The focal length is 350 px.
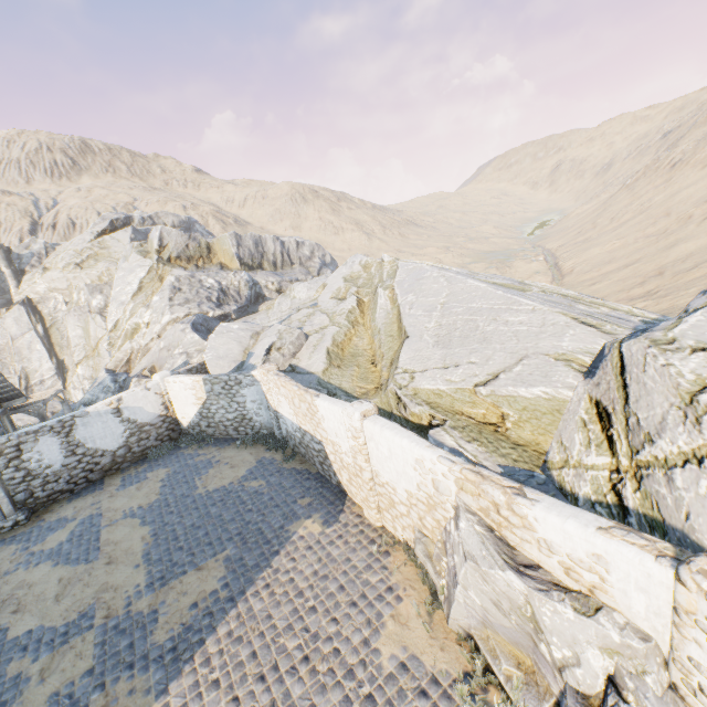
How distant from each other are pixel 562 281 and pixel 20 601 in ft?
172

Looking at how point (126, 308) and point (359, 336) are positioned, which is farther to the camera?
point (126, 308)

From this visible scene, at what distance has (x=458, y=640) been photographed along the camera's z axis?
6.22 m

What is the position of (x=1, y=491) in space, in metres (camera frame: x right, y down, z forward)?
(-12.08, 4.72, 12.13)

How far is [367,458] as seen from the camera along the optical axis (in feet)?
28.2

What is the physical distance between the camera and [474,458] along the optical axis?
7402 millimetres

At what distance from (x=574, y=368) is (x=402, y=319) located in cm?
699

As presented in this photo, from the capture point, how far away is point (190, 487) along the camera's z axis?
12.6m

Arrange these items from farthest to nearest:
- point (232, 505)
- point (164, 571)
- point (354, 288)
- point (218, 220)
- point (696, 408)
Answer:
1. point (218, 220)
2. point (354, 288)
3. point (232, 505)
4. point (164, 571)
5. point (696, 408)

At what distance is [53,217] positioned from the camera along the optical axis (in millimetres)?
65500

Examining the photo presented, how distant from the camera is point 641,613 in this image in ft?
13.4

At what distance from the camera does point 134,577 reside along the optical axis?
9.09 metres

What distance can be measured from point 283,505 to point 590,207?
91.2m

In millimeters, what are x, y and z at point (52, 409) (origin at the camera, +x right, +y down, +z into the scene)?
(-20810, 3857, 24438)

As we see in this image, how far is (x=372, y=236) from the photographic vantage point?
72.0 m

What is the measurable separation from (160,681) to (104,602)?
311 centimetres

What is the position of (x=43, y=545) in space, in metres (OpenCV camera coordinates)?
(-9.70, 6.00, 11.06)

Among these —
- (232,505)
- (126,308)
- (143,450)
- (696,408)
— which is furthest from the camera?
(126,308)

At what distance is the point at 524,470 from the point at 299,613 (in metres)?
5.42

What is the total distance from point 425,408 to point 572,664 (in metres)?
5.66

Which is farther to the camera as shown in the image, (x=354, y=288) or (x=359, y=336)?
(x=354, y=288)

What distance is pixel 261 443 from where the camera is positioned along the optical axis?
14695 millimetres

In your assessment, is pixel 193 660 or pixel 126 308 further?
pixel 126 308
